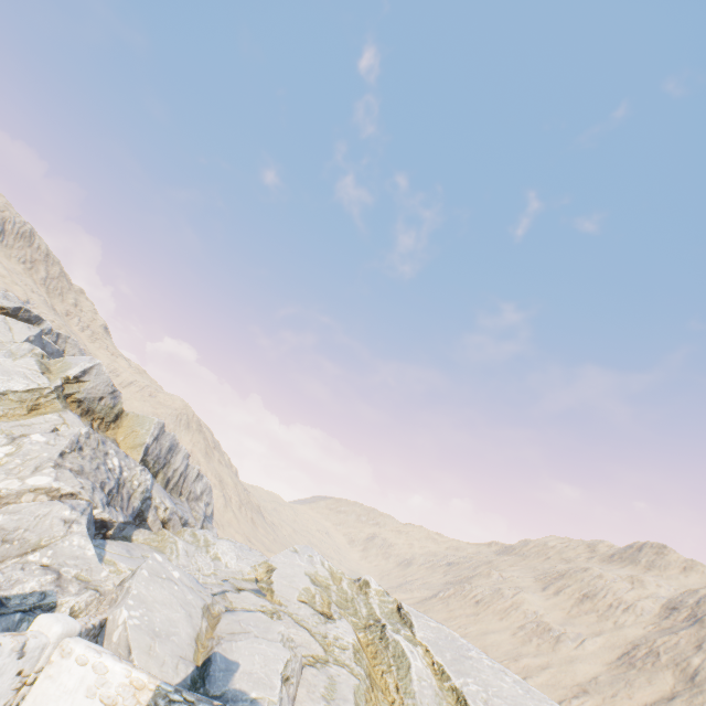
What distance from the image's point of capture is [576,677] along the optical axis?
4175cm

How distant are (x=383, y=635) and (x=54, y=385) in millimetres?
24294

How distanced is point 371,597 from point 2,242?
4135 inches

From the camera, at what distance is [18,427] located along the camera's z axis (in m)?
20.0

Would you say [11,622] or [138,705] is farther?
[11,622]

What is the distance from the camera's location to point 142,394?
76500 mm

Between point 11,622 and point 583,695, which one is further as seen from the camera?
point 583,695

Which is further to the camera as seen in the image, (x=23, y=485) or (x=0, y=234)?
(x=0, y=234)

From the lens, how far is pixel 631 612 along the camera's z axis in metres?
56.1

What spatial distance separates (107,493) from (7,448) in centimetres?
476

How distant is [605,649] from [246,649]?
6164cm

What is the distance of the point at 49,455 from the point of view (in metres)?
15.7

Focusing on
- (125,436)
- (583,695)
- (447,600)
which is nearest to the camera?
(125,436)

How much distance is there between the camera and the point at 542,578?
7938 cm

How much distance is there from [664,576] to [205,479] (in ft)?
310

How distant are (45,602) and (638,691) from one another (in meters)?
55.1

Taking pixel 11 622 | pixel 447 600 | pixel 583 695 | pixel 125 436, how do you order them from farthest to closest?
pixel 447 600
pixel 583 695
pixel 125 436
pixel 11 622

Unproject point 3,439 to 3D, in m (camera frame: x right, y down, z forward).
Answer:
(-15.42, 3.82, 15.59)

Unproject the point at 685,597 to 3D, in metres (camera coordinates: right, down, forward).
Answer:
(53.56, 39.35, 56.84)

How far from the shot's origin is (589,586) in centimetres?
6781

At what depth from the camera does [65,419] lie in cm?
2153

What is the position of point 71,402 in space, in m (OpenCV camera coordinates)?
(-19.41, 3.38, 24.31)

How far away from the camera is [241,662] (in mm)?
9219
